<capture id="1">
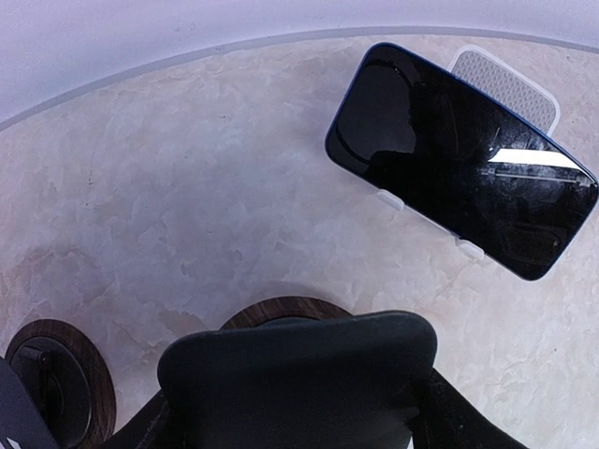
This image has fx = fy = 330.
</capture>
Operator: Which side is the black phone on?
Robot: right
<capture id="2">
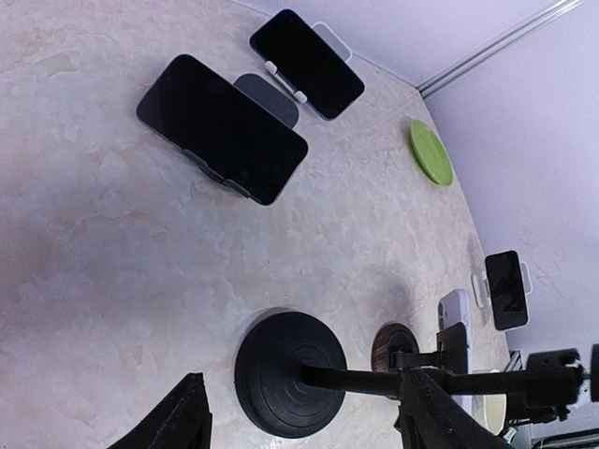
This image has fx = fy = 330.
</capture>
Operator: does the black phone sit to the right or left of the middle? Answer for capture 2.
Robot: left
